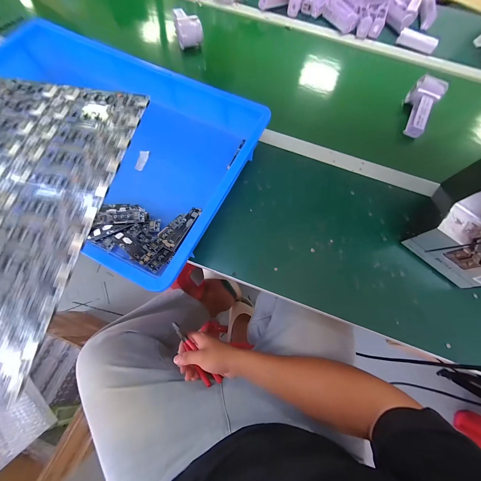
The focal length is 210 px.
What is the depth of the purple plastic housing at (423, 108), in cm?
48.0
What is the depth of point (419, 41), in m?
0.565
